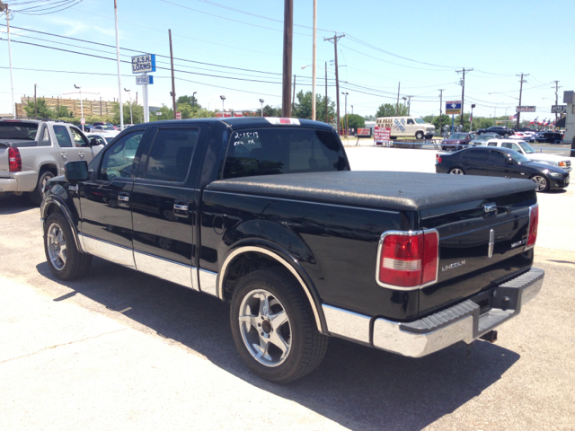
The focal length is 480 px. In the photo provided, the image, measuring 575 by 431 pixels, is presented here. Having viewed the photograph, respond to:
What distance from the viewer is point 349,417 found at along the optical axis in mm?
3062

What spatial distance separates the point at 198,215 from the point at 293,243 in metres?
1.05

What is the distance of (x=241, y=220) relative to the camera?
3502mm

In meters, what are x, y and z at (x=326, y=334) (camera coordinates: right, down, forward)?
(0.25, 0.76, 3.09)

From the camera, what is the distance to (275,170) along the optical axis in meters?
4.36

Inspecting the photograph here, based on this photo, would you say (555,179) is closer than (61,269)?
No

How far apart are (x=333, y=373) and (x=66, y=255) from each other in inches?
141

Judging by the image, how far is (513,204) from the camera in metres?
3.44

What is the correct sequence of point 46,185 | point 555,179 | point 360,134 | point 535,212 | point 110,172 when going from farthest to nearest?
point 360,134
point 555,179
point 46,185
point 110,172
point 535,212

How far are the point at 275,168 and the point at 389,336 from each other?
208cm

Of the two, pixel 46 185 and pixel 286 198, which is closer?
pixel 286 198

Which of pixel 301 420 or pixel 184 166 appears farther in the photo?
pixel 184 166

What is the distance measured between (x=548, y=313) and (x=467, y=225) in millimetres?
2619

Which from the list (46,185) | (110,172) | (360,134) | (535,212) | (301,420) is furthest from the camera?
(360,134)

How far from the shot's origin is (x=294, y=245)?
3.14 metres

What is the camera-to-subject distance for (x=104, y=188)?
4.88m

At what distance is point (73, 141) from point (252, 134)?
954 cm

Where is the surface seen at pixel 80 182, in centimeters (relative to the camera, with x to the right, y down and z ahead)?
(-224, -35, 524)

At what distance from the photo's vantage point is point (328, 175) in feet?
13.8

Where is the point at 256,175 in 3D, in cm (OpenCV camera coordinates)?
(-27, -34, 416)

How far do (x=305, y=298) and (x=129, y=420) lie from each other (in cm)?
134

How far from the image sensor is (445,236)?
110 inches

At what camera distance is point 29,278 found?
597 centimetres
